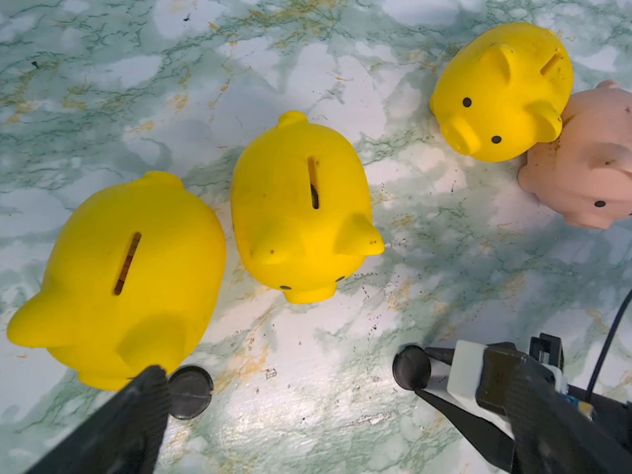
Q1. Compared with the jaws, is the pink piggy bank at pixel (606, 156) on the left or the right?
A1. right

Q2. How far is the pink piggy bank at pixel (606, 156) in front of your fingers, counting only the gripper's forward direction, in cm?
A2. 19.3 centimetres

